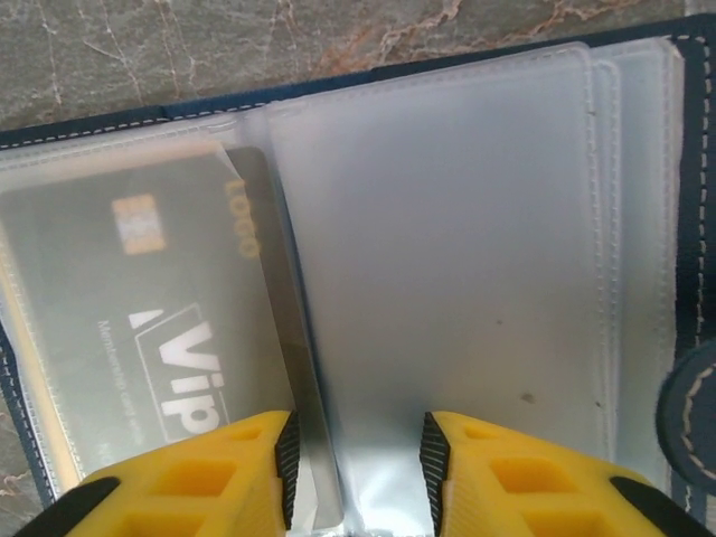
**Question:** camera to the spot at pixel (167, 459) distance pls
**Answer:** Roughly 6.8 centimetres from the viewpoint.

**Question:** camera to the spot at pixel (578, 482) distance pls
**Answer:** Roughly 6.1 centimetres from the viewpoint.

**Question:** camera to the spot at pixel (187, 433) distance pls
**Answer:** Roughly 10.4 centimetres from the viewpoint.

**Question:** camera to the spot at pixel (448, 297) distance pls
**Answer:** Roughly 9.1 centimetres from the viewpoint.

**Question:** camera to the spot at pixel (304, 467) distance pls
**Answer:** Roughly 10.4 centimetres from the viewpoint.

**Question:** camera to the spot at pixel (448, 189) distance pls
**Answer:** Roughly 8.6 centimetres from the viewpoint.

